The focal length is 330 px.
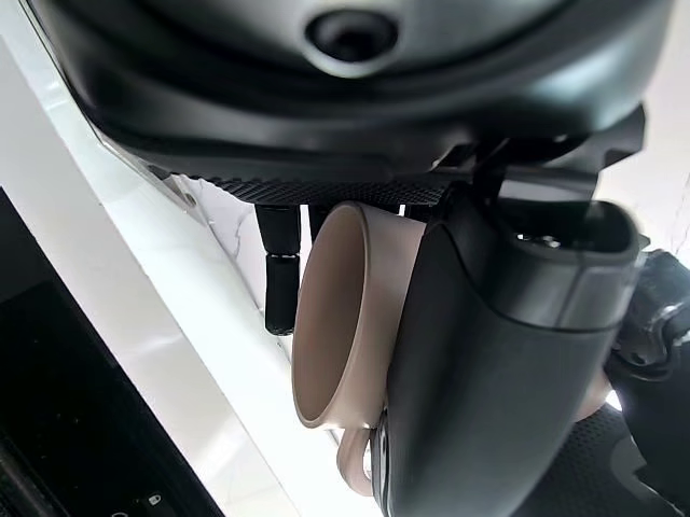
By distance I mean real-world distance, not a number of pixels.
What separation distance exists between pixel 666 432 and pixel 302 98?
0.532 feet

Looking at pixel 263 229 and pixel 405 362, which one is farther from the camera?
pixel 263 229

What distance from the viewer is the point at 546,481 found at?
135 millimetres

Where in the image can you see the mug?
[342, 313]

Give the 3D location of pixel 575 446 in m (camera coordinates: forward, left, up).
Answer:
(0.144, -0.095, -0.077)

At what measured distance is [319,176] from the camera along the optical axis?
61mm

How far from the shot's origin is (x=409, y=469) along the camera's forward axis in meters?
0.08

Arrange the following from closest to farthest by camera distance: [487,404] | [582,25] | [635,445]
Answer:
[582,25] < [487,404] < [635,445]

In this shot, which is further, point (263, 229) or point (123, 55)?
point (263, 229)

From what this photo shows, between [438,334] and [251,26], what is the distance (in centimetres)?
5.7

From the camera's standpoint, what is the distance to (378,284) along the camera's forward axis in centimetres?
8.7

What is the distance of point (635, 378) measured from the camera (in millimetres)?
124

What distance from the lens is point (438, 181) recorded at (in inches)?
3.48

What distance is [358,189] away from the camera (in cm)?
10.2

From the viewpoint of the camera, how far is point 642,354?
121 millimetres

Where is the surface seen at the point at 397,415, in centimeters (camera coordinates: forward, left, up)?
(8.0, -0.9, -3.5)

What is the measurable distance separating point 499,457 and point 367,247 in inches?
2.25

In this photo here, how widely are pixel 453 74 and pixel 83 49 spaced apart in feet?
0.16
